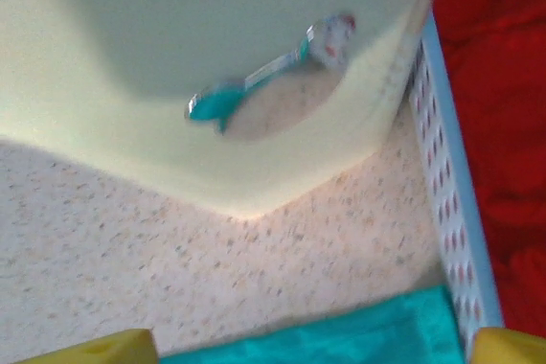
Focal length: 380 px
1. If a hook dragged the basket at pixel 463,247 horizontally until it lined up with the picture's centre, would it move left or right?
left
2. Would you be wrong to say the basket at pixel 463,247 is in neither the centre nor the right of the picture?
yes
